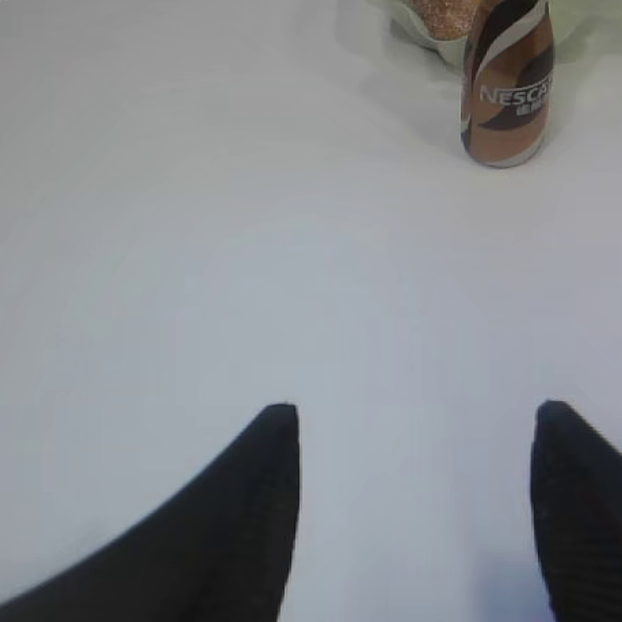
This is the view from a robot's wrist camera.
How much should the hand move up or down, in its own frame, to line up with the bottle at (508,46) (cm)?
5.7 cm up
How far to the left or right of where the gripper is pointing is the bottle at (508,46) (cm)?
5.7 cm right
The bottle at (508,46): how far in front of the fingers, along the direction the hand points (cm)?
31.0 cm
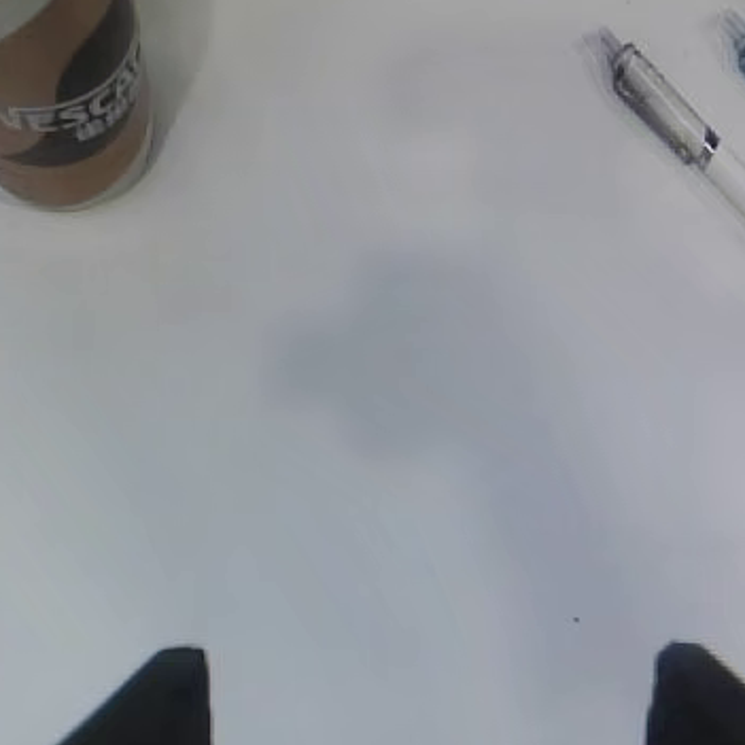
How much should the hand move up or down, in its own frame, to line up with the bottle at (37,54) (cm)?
7.0 cm up
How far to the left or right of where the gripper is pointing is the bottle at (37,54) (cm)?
9.8 cm left
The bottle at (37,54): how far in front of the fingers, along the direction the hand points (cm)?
18.2 cm
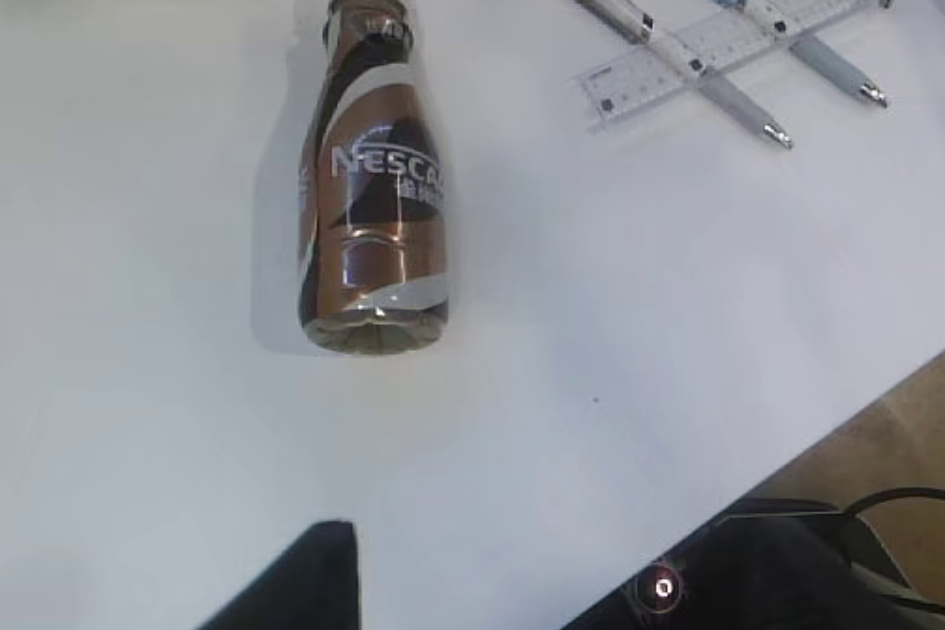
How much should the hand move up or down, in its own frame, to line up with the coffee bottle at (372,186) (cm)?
0.3 cm up
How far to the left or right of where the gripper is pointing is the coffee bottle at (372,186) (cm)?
6.7 cm left
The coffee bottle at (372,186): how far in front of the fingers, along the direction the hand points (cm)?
24.5 cm
